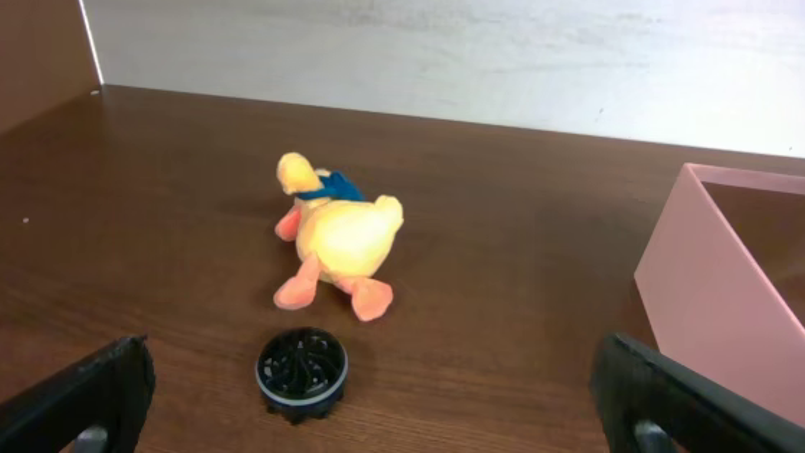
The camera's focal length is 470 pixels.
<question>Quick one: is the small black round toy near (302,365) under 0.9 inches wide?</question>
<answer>no</answer>
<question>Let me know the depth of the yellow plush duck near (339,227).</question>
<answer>roughly 12.7 inches</answer>
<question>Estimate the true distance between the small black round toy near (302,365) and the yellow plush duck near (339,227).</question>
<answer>roughly 3.8 inches</answer>
